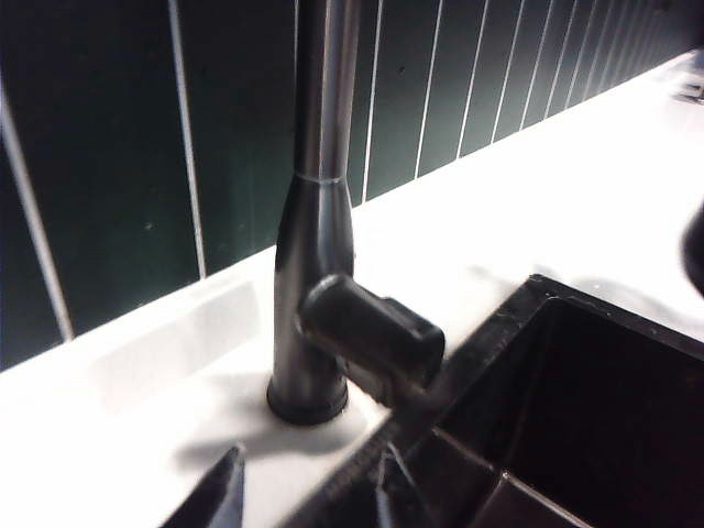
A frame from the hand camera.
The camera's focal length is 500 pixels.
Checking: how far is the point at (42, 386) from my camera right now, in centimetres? 23.0 cm
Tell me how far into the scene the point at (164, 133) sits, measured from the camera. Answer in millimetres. 243 mm
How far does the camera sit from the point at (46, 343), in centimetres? 23.5 cm
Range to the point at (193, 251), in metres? 0.284 m
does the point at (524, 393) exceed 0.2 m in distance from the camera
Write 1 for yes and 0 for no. 1
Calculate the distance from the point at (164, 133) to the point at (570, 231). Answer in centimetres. 41.9 cm
